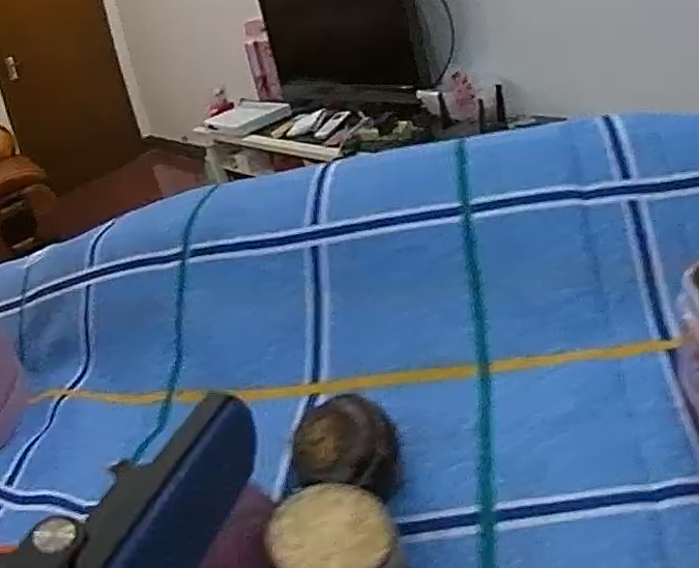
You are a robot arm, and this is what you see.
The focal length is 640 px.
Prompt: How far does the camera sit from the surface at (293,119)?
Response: 84 in

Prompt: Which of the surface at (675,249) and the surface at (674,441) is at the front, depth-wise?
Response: the surface at (674,441)

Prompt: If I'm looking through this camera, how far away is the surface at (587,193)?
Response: 11 in

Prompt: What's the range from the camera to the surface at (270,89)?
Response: 95 in

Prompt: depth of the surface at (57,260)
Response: 16 in

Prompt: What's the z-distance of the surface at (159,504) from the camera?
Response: 4 in

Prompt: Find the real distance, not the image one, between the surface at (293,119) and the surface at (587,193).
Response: 77 in

